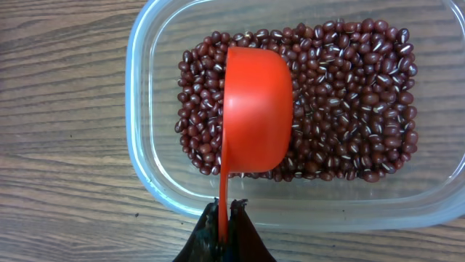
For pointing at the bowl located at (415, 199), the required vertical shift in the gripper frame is down.
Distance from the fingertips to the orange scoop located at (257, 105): 0.046 metres.
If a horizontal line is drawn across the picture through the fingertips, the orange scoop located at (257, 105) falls above it.
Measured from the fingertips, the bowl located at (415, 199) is 0.141 metres away.
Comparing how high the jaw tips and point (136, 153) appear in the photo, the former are lower.
